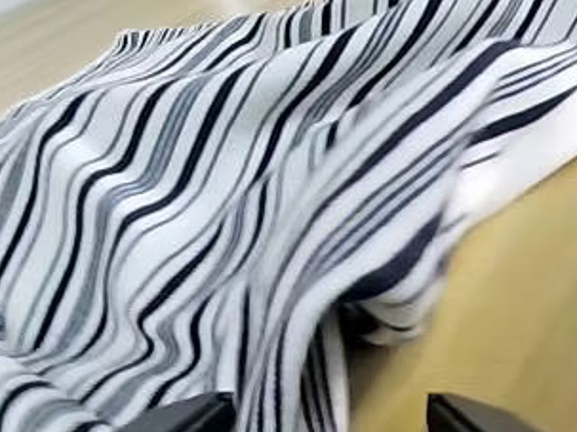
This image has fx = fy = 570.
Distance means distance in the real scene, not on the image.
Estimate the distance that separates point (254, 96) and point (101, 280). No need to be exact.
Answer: around 81 mm
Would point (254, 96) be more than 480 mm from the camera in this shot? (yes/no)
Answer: no
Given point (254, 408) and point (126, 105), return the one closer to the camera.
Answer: point (254, 408)
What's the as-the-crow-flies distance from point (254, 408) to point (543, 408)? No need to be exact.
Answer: around 56 mm
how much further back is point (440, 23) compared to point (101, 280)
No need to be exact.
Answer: around 49 mm
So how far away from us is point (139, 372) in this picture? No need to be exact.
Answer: around 132 mm
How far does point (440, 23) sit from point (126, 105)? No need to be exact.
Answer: around 112 mm
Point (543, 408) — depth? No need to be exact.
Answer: around 103 mm
